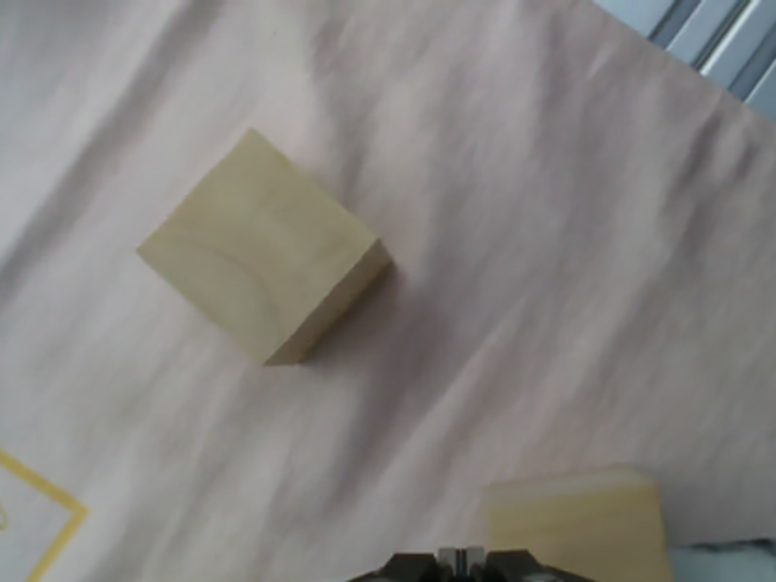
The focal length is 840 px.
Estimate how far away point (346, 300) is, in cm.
33.1
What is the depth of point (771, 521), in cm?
35.1
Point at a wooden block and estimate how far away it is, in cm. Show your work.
Location: (266, 253)
Opposite edges: (210, 315), (324, 191)
Apparent size = √((324 − 210)² + (315 − 191)²) = 168 px
Physical size ≈ 5.8 cm
Distance = focal length × physical size / apparent size = 840 × 5.8 / 168 = 29.0 cm
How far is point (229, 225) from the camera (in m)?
0.291
